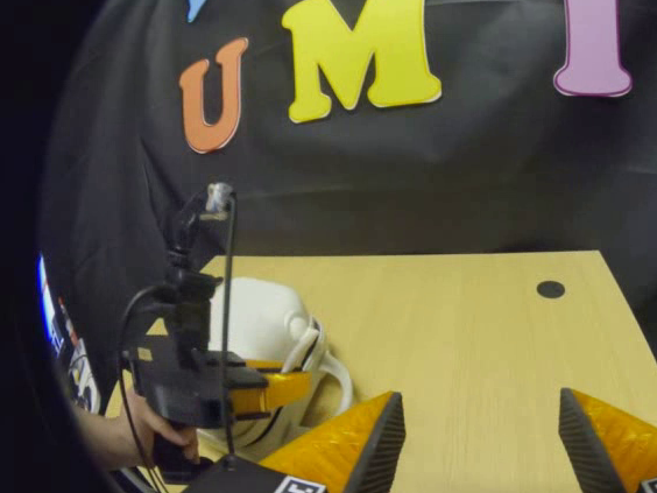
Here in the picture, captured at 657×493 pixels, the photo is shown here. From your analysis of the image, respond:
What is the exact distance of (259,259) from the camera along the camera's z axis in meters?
1.044

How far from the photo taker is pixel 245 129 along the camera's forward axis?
0.900 metres

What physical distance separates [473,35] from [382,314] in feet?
2.089

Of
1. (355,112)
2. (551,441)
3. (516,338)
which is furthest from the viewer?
(355,112)

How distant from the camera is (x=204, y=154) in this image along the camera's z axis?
0.985 meters

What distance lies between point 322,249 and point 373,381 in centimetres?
47.5

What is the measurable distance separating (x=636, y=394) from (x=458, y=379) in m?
0.274

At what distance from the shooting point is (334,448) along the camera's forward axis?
112 millimetres

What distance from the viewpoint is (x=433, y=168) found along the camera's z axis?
76.4 centimetres

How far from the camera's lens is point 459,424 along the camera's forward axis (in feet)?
1.446

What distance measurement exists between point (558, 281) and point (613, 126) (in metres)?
0.389

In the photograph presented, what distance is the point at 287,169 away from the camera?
0.899 metres

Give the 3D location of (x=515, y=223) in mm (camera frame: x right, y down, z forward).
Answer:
(399, -64, 753)

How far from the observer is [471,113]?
0.676m

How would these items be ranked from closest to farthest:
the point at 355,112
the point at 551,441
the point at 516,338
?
the point at 551,441, the point at 516,338, the point at 355,112

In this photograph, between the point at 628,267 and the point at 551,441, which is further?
the point at 628,267

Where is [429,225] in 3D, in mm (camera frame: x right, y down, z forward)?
(224, -56, 833)

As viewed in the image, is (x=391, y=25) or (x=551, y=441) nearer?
(x=551, y=441)

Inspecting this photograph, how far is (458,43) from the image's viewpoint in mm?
621

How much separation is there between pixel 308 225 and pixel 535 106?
0.598 meters

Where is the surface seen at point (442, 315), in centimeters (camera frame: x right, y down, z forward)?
(20.3, 14.1, 66.2)

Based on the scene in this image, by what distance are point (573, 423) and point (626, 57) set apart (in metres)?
0.795
